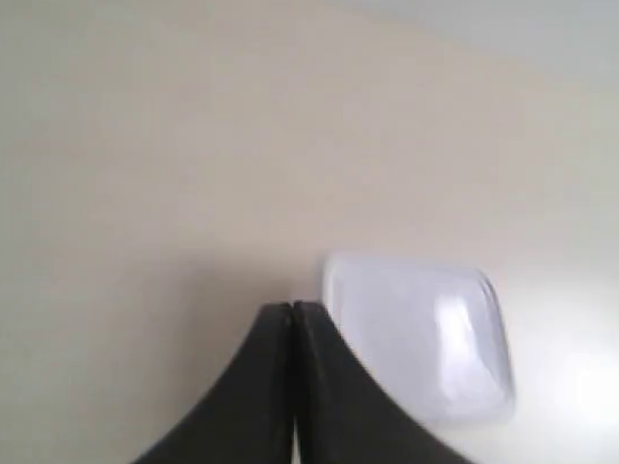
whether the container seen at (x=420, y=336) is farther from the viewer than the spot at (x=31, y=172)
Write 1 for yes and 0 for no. 1
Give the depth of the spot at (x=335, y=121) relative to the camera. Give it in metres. Somewhere near 0.594 m.
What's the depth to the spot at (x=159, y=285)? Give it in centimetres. 42.2 cm, roughly.
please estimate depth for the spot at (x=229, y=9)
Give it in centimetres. 58.8 cm from the camera.
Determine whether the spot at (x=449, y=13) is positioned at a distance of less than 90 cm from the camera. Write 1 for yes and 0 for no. 1
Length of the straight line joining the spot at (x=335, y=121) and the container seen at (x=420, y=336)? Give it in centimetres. They're about 23.4 cm apart.
